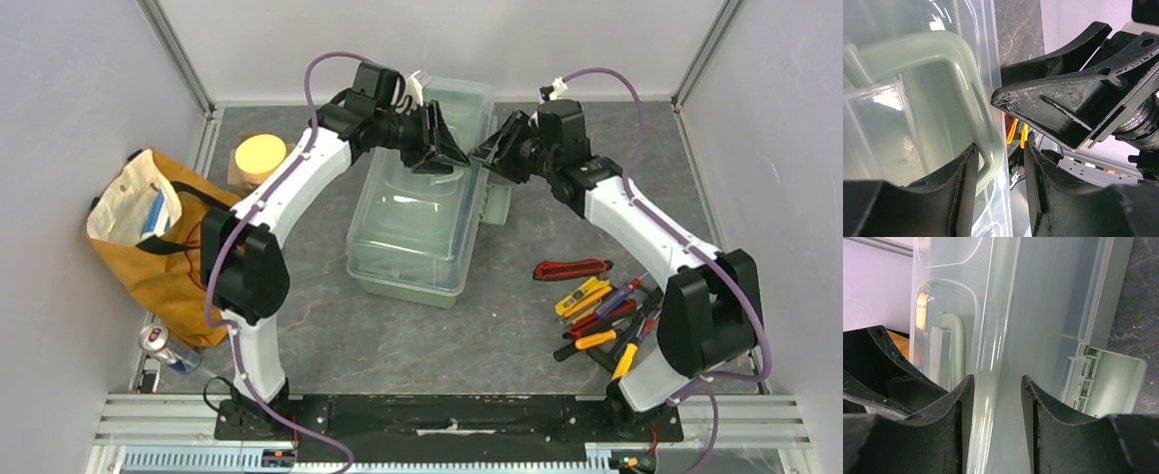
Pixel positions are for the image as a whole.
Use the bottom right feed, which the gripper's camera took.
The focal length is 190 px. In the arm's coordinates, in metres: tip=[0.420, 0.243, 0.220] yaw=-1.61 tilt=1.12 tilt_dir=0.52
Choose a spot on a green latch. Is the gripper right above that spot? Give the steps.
Green latch: at (1104, 380)
Where the gripper would land: (1048, 372)
Gap right in the image ≈ 0.039 m
Gap up in the image ≈ -0.008 m
Image right, in the arm's axes = (cos(yaw), sin(yaw)) = (cos(-1.61), sin(-1.61)) = (-0.039, -0.999)
Image up, in the arm's axes = (-sin(yaw), cos(yaw)) = (0.999, -0.039)
Move = gap right × image right + gap up × image up = 0.039 × (-0.039, -0.999) + (-0.008) × (0.999, -0.039) = (-0.010, -0.039) m
Target = tip + move = (0.420, 0.243) + (-0.010, -0.039) = (0.410, 0.204) m
Length of the move = √((-0.010)² + (-0.039)²) = 0.040 m
Lined up (within 0.02 m)? 0.040 ≥ 0.02, so no
